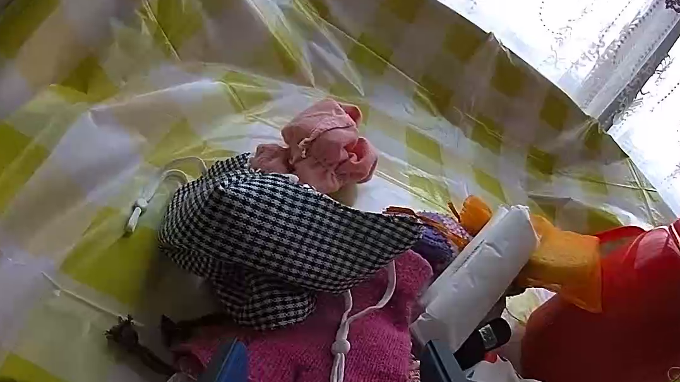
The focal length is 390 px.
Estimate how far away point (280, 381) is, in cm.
15.8
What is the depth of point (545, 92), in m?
0.566
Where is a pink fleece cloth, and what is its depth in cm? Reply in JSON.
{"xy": [326, 153], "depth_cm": 28.0}
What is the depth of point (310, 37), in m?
0.453
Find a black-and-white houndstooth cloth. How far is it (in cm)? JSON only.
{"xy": [269, 241], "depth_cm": 16.1}
